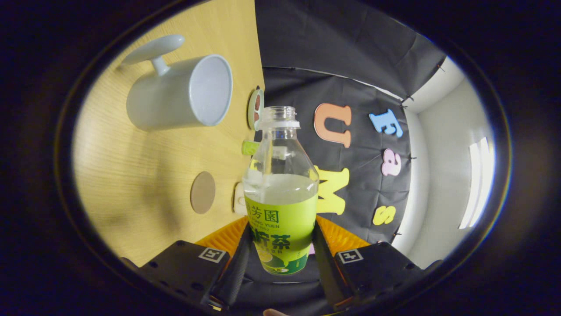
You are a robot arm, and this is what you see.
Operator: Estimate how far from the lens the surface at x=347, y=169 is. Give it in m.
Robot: 0.835 metres
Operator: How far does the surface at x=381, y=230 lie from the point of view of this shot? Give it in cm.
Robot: 84.8 centimetres
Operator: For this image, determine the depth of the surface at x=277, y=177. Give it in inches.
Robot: 3.8 inches
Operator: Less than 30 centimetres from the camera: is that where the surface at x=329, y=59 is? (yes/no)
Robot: No
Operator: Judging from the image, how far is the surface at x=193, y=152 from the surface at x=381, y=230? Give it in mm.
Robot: 1379 millimetres
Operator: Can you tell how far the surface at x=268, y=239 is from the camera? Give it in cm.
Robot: 10.0 centimetres
